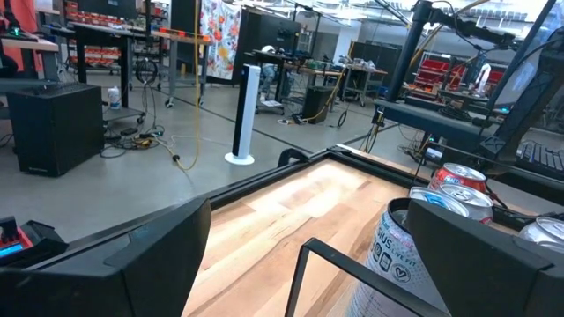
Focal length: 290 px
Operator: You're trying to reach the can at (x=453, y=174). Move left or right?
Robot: right
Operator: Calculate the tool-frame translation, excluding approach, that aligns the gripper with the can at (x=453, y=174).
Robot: right: 23.1 centimetres, then down: 10.2 centimetres
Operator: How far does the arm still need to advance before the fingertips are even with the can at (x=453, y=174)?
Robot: approx. 28.0 centimetres
